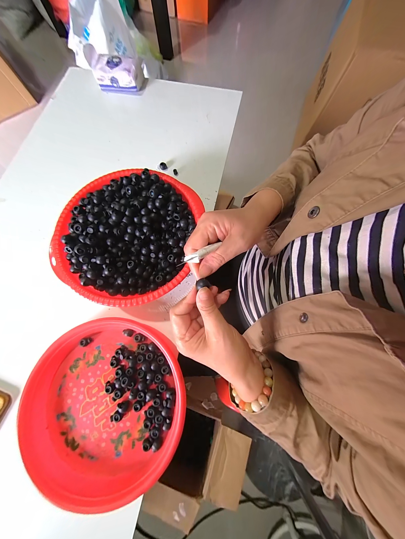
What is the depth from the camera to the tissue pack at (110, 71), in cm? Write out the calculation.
Edge pixels: (86, 60), (145, 79)
Physical size parallel to the image plane ≈ 16.2 cm
Size in the image = √((145 - 86)² + (79 - 60)²) = 62 px
Focal length ≈ 170 px
Depth = focal length × physical size / size in the image = 170 × 16.2 / 62 = 44.4 cm
